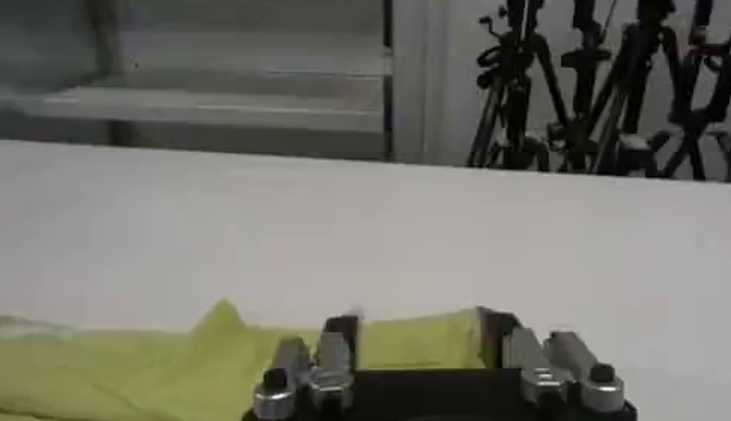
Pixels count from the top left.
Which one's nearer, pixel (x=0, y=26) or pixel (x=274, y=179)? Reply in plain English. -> Looks like pixel (x=274, y=179).
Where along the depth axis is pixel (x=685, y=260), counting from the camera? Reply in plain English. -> It's roughly 384 millimetres from the lens.
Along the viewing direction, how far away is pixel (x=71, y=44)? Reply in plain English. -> It's roughly 1409 millimetres from the lens.
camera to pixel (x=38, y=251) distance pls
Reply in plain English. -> Maybe 439 millimetres.
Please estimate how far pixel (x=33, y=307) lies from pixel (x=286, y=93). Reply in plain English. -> Roughly 933 millimetres in a straight line.
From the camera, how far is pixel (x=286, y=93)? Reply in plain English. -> The depth is 1230 millimetres.
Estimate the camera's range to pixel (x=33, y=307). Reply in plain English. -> About 365 millimetres from the camera.
